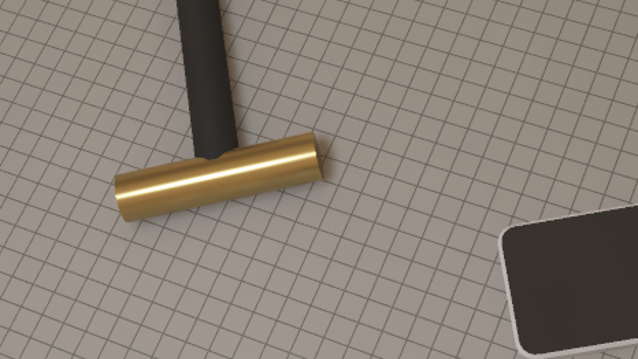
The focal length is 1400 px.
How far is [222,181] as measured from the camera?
748 millimetres

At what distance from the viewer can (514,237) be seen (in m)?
0.720

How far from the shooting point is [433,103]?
0.771 meters

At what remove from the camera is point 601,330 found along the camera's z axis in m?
0.691

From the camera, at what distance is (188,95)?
780mm

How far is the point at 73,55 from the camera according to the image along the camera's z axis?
2.719 feet
